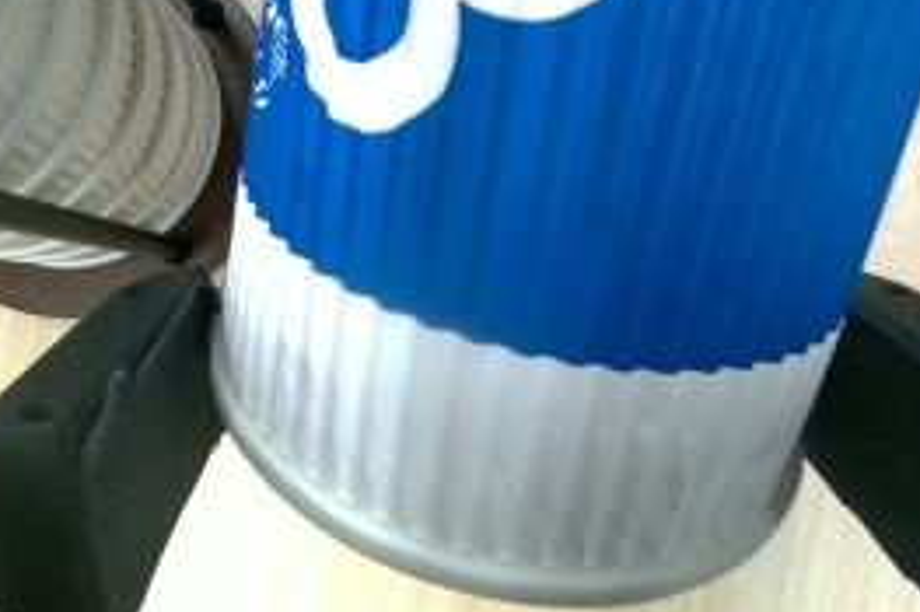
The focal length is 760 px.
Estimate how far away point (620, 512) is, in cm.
6.1
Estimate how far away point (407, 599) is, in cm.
20.1
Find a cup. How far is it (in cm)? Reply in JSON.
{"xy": [564, 190], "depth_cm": 5.3}
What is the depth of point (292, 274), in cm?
6.3
